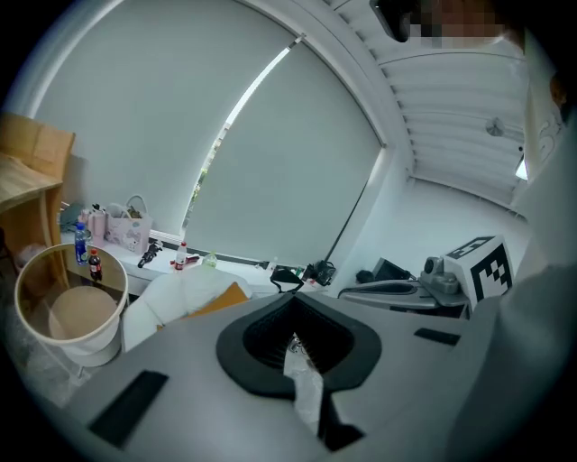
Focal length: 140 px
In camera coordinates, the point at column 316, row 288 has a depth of 161 cm.
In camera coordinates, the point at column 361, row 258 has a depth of 202 cm.
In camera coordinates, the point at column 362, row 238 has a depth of 180 cm.
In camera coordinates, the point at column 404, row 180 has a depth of 206 cm.
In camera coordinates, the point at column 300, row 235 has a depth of 144 cm.
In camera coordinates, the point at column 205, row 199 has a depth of 83 cm.
